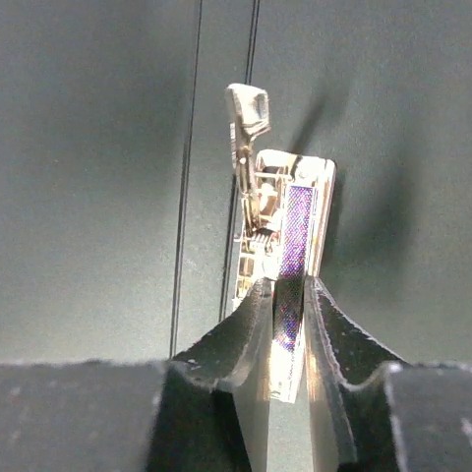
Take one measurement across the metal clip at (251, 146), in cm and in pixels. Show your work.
True size ≈ 5.0 cm
Edges: (246, 84), (258, 228)
Apparent size = √((258 − 246)² + (228 − 84)²) = 144 px
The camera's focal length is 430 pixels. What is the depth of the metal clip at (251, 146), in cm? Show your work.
Distance = focal length × true size ÷ apparent size = 430 × 5.0 ÷ 144 = 14.9 cm
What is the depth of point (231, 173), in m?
0.159
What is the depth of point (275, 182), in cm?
15.2
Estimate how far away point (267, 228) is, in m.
0.155
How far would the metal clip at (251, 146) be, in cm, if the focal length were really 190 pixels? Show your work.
Distance = focal length × true size ÷ apparent size = 190 × 5.0 ÷ 144 = 6.6 cm
